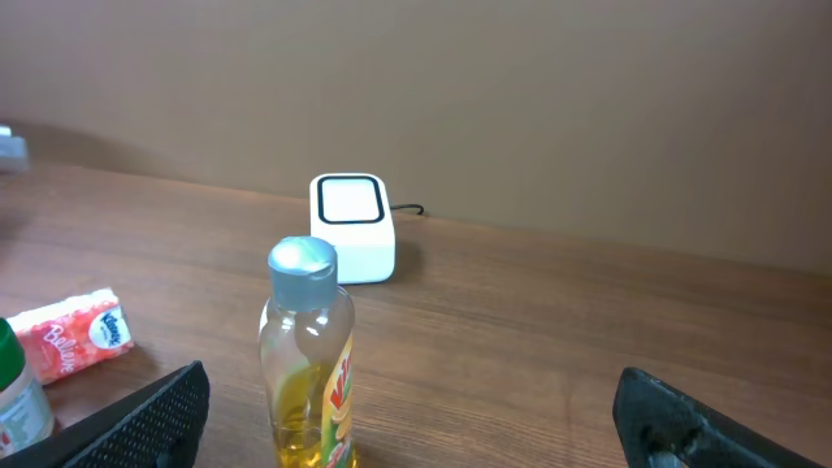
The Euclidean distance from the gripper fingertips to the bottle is 112 millimeters.
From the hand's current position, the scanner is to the left.
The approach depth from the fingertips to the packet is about 178 millimeters.
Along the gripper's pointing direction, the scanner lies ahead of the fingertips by 342 millimeters.
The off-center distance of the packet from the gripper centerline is 251 millimeters to the left.
